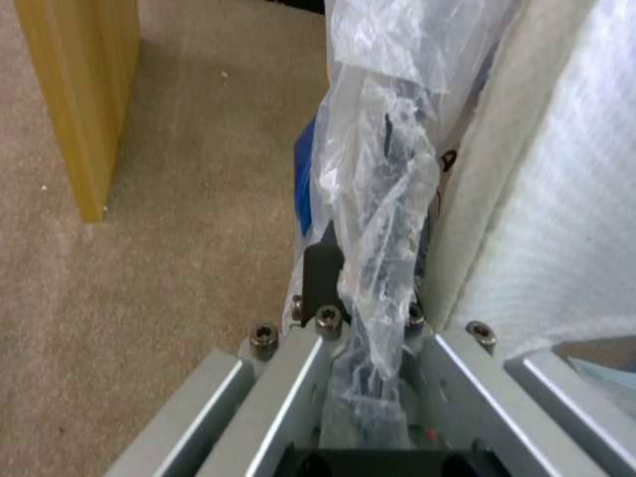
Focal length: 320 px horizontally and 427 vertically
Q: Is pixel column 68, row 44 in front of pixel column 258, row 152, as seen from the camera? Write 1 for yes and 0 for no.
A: 1
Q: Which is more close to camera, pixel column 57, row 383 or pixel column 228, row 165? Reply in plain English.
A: The nearer to the camera, of pixel column 57, row 383 and pixel column 228, row 165, is pixel column 57, row 383.
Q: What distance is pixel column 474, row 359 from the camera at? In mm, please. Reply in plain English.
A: Pixel column 474, row 359 sits 78 mm from the camera.
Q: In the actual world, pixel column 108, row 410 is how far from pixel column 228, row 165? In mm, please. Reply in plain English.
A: The Euclidean distance from pixel column 108, row 410 to pixel column 228, row 165 measures 369 mm.
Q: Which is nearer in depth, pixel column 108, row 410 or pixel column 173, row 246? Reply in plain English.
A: In the depth comparison of pixel column 108, row 410 and pixel column 173, row 246, the closer one is pixel column 108, row 410.
